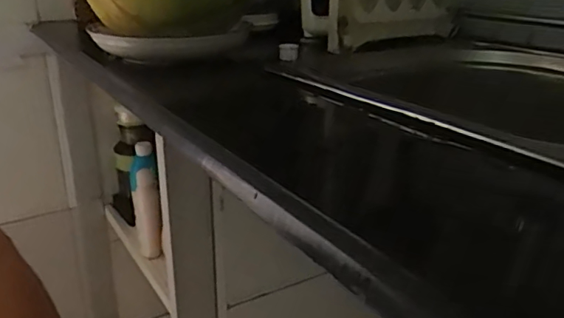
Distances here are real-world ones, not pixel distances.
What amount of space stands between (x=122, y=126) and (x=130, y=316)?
0.50m

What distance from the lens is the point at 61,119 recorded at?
1089 mm

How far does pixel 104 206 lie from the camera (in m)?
1.17

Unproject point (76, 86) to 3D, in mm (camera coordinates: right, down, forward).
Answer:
(-429, -150, 1058)

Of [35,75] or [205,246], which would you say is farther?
[35,75]

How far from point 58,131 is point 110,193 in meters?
0.18

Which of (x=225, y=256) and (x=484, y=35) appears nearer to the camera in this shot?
(x=225, y=256)

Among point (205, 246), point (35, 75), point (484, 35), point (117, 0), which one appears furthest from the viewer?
point (35, 75)

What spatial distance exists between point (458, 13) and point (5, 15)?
86.1 cm

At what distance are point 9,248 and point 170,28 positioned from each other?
0.31 meters

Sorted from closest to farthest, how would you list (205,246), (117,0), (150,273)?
1. (117,0)
2. (205,246)
3. (150,273)

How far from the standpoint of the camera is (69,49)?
100.5 cm

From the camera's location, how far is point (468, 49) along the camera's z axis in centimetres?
76.0

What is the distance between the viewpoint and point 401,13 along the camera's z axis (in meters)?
0.77

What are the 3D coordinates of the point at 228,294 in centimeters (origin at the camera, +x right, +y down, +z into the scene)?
(-7.0, 17.7, 66.4)

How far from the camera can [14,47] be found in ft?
3.35

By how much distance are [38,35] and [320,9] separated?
0.58 metres

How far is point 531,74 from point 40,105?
3.034 ft

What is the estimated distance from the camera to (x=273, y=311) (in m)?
0.76

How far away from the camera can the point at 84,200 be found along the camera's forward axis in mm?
1155

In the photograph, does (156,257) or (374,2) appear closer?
(374,2)

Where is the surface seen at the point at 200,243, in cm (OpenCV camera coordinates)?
(-10.3, 10.7, 64.4)

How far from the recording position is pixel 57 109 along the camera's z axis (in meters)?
1.08
